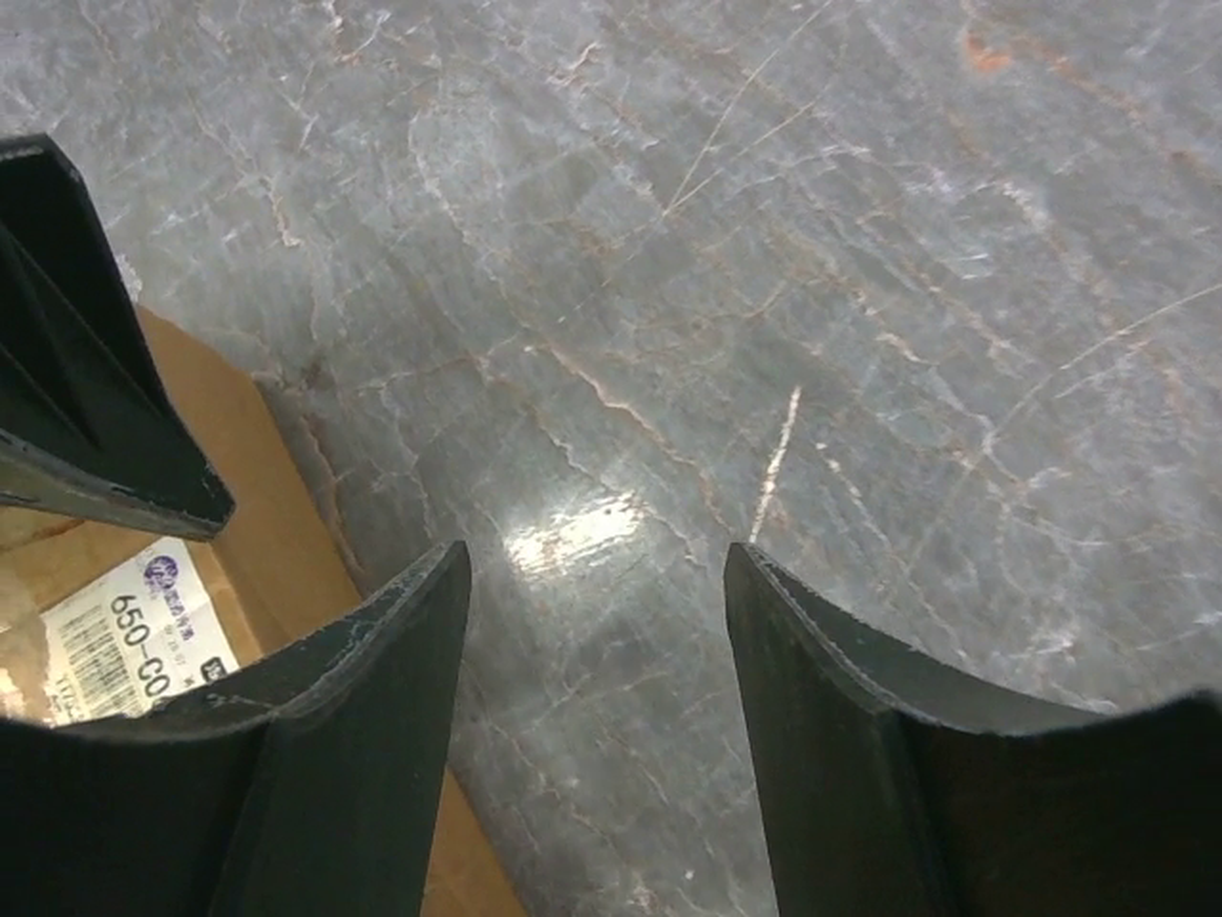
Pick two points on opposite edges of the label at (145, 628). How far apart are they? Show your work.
Real size ≈ 3.9 cm
Edges: (48, 673), (208, 600)
Apparent size = sqrt((208 - 48)^2 + (673 - 600)^2) = 176 px
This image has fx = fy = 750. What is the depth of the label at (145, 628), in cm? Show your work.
Distance = focal length * real size / apparent size = 750 * 3.9 / 176 = 16.6 cm
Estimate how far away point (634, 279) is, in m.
0.248
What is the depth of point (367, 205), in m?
0.270
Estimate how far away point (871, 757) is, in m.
0.072
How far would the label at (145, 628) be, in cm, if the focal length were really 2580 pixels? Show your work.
Distance = focal length * real size / apparent size = 2580 * 3.9 / 176 = 57.2 cm
